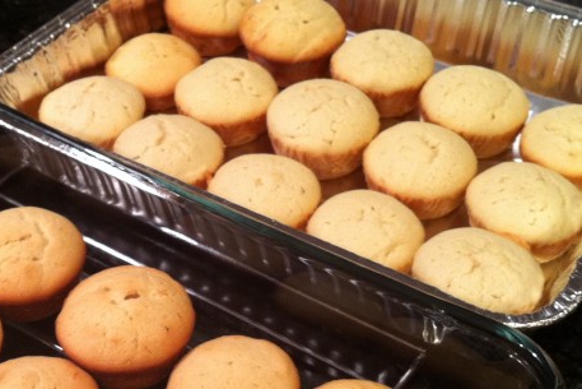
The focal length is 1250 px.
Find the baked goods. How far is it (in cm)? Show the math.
Pixel: (480, 269)
Opposite edges: (418, 250), (541, 290)
Size in the image = √((541 − 418)² + (290 − 250)²) = 129 px
Physical size ≈ 6.6 cm
Depth = focal length × physical size / size in the image = 1250 × 6.6 / 129 = 64.0 cm
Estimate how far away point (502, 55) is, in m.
0.797
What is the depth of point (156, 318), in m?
0.614
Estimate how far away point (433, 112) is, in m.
0.750
